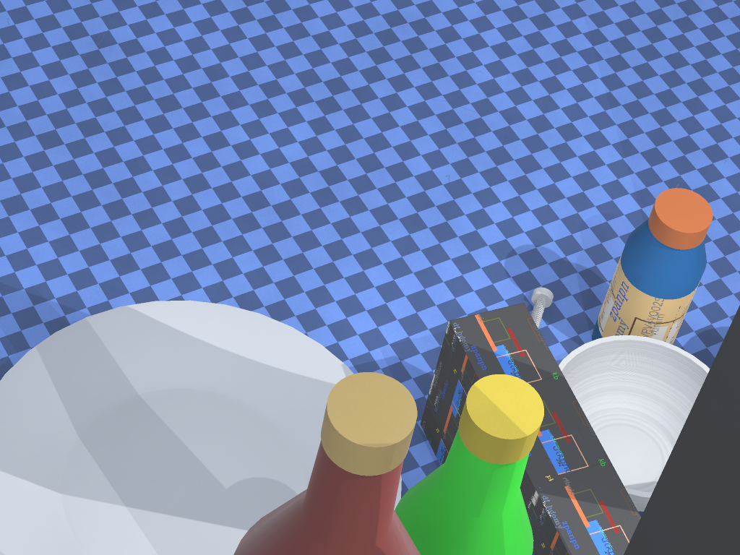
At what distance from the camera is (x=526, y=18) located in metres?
1.20

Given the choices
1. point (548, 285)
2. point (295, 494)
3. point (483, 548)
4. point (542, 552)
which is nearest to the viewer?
point (483, 548)

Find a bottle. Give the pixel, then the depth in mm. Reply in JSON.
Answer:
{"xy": [658, 270], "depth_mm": 969}

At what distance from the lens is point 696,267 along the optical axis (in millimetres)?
972

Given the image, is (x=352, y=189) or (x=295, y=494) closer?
(x=295, y=494)

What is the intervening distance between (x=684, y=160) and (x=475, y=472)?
0.46 meters

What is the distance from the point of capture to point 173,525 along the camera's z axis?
3.049ft

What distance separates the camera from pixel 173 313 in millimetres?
993

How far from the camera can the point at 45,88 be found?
1106mm

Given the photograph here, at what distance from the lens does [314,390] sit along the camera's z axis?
0.98 meters

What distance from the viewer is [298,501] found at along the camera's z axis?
26.73 inches

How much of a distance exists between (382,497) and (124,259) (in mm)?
424

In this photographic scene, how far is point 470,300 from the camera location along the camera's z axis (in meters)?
1.05

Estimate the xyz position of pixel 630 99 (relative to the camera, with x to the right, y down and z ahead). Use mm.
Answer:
(160, -109, 1167)

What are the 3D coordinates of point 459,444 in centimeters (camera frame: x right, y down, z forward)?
(3.4, 6.4, 73.2)

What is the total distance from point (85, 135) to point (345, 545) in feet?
1.60

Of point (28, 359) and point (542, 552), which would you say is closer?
point (542, 552)

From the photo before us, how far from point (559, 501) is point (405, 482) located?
0.12 meters
